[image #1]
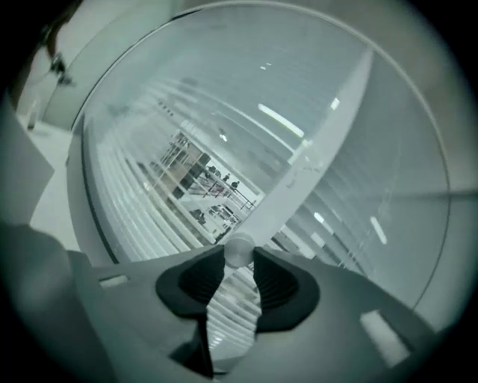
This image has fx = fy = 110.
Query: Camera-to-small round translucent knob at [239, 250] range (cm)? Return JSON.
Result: {"result_cm": 10.5}
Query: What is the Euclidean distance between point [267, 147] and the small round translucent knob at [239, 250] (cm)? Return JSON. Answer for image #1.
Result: {"result_cm": 12.7}
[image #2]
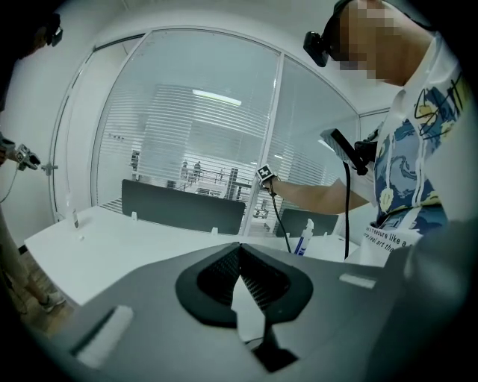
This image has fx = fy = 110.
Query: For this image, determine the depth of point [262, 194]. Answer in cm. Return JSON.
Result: {"result_cm": 76.2}
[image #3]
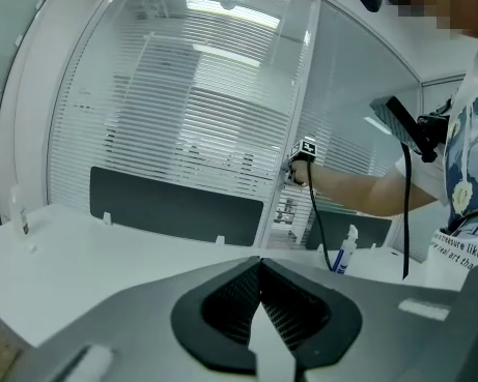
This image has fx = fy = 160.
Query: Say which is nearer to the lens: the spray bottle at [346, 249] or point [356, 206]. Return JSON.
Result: {"result": "point [356, 206]"}
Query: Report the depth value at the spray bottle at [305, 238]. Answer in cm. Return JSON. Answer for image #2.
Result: {"result_cm": 58.2}
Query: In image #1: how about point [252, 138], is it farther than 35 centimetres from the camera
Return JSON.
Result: {"result": false}
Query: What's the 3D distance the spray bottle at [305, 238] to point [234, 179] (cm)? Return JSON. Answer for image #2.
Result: {"result_cm": 57.0}
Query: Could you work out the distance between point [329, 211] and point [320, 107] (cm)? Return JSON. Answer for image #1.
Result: {"result_cm": 16.0}
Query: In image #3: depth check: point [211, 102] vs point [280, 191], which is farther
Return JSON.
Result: {"result": "point [280, 191]"}
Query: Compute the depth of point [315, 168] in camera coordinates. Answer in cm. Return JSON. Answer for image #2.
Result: {"result_cm": 84.1}
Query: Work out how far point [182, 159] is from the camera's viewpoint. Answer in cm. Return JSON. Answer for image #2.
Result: {"result_cm": 61.7}
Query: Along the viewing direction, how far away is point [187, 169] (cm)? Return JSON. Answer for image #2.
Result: {"result_cm": 63.2}
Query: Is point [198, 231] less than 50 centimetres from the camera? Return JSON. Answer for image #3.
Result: {"result": false}
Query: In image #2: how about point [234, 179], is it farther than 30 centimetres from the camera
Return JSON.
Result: {"result": true}
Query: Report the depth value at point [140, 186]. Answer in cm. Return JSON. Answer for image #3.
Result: {"result_cm": 62.0}
